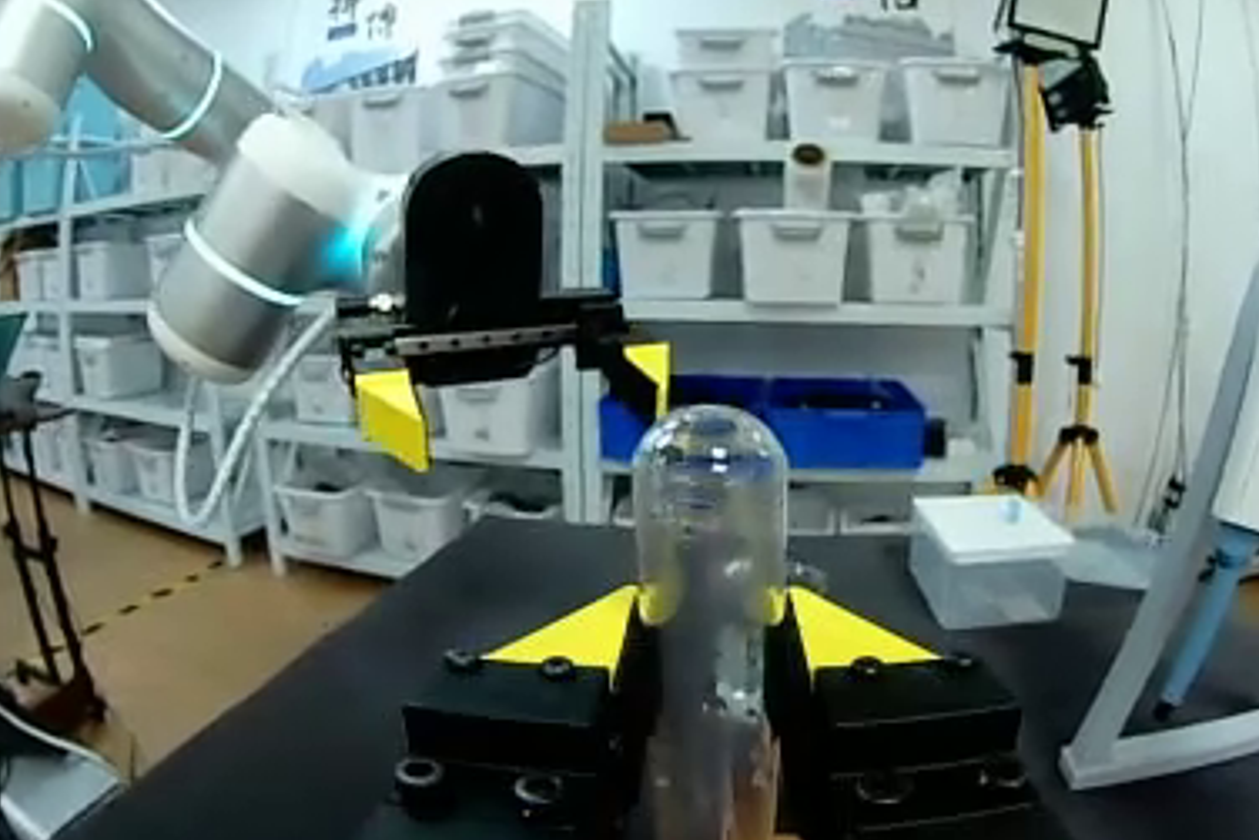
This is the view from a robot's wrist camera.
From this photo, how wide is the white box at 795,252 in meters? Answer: Roughly 0.26 m.
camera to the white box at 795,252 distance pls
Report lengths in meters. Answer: Roughly 1.72 m.
